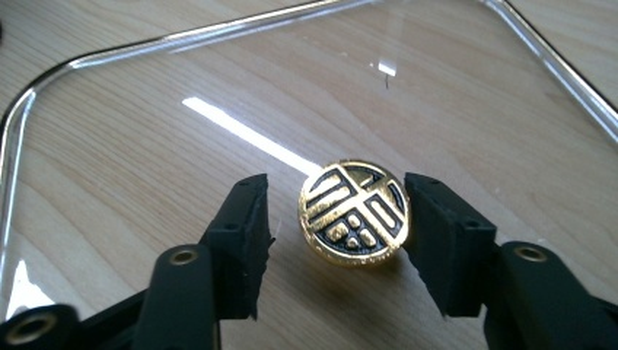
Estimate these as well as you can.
**Looking at the picture, what's the actual width of the round gold-and-black patterned knob? Tell me briefly.**
2.9 cm or so.

**Checking: how far is the round gold-and-black patterned knob from my camera right now? Tell me briefly.**
About 8.4 cm from the camera.

